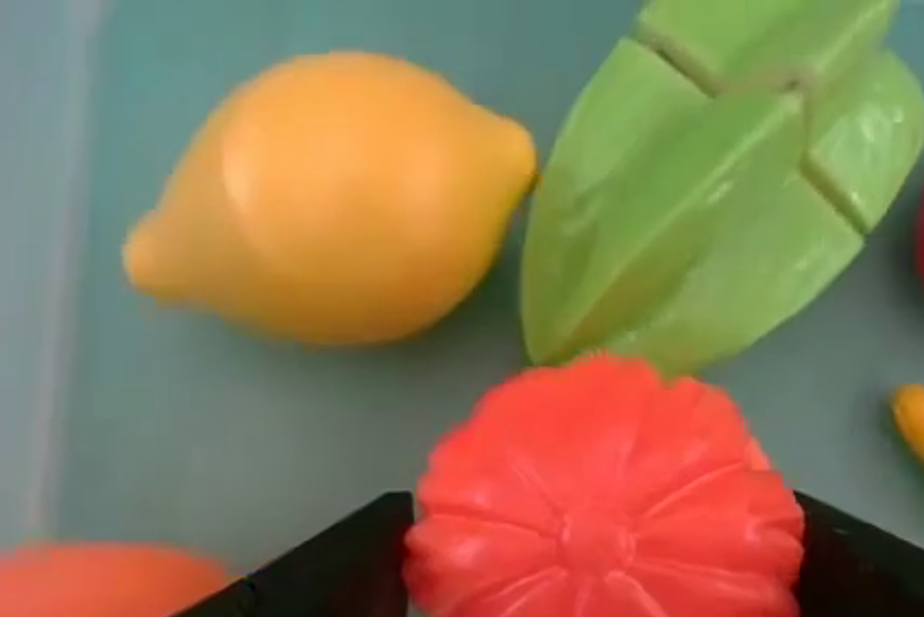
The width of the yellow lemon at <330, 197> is 45 mm.
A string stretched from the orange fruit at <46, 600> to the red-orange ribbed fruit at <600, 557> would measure 61 mm.
